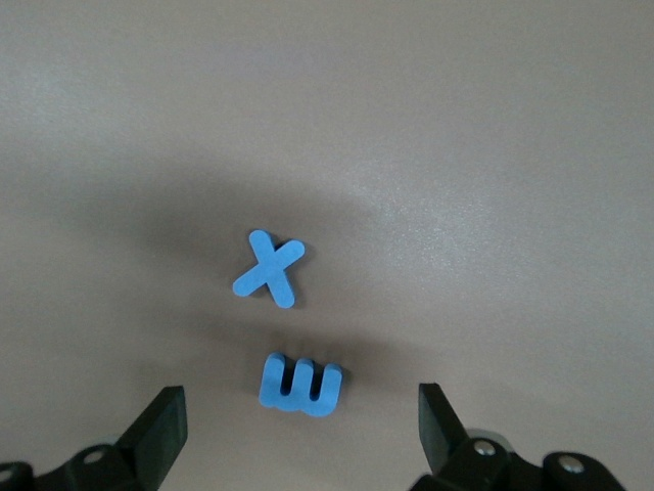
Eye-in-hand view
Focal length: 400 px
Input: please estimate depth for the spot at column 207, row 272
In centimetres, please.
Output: It's roughly 18.8 centimetres from the lens.
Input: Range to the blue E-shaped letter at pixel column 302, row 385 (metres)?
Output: 0.186 metres from the camera.
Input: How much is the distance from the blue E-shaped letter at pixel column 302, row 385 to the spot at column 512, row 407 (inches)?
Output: About 4.1 inches apart.
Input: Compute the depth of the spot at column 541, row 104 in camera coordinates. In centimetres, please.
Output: 18.5 centimetres.
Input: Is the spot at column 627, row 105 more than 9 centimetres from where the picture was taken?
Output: Yes.
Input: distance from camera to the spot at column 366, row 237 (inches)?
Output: Looks like 7.4 inches.
